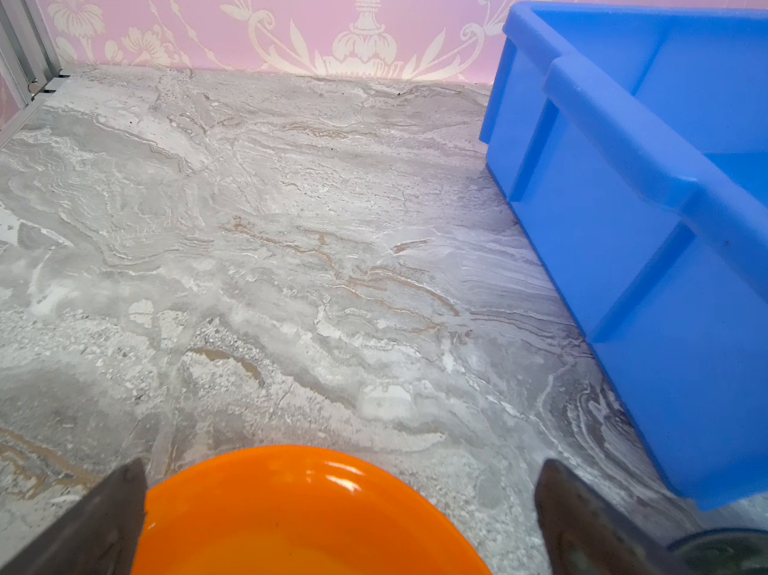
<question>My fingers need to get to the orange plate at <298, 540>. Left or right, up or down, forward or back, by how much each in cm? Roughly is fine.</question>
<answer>1 cm left, 5 cm down, 2 cm forward</answer>
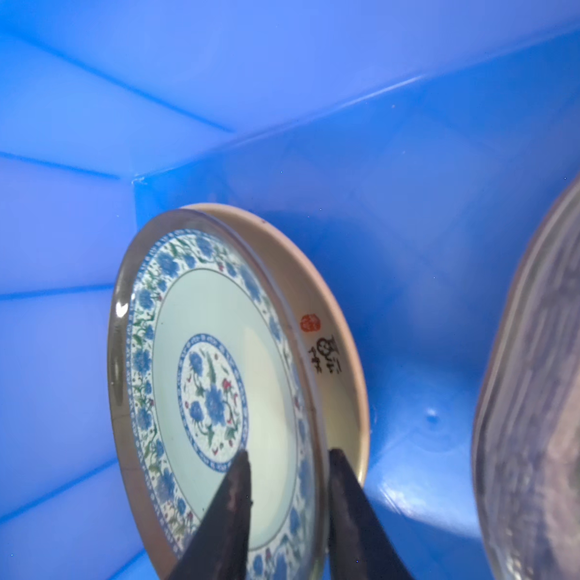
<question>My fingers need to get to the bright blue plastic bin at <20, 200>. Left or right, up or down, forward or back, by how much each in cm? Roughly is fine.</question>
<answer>13 cm left, 5 cm up, 9 cm forward</answer>
